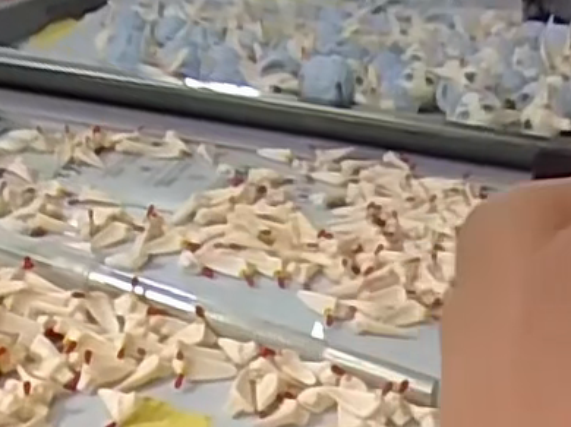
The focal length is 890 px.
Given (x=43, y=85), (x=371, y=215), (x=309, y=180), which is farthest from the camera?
(x=43, y=85)

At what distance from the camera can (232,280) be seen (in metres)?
0.28

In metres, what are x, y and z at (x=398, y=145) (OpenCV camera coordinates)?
(0.049, -0.029, 0.388)

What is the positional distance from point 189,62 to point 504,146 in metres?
0.15

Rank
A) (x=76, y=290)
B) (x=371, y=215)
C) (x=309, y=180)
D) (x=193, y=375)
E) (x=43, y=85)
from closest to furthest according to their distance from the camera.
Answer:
(x=193, y=375)
(x=76, y=290)
(x=371, y=215)
(x=309, y=180)
(x=43, y=85)

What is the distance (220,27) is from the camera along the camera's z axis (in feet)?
1.66

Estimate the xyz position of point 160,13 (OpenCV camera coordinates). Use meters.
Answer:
(-0.072, -0.116, 0.513)

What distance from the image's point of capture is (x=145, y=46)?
425mm

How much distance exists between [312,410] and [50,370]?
6.5 cm

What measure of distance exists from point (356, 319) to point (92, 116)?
0.721ft

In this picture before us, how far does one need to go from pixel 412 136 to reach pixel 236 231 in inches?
4.62

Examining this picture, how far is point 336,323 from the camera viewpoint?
0.26m

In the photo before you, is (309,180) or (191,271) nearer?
(191,271)

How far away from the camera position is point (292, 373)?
0.23 meters

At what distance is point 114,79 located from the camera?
0.40 metres

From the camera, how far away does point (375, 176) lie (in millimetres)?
360

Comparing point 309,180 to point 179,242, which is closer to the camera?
point 179,242

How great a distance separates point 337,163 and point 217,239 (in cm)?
9.4

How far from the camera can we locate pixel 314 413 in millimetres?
217

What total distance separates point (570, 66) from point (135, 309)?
13.13 inches

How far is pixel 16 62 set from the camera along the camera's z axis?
40.9cm

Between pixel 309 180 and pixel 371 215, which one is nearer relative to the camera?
pixel 371 215

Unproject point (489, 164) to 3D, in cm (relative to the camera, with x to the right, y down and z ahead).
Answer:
(8.7, -2.1, 38.2)
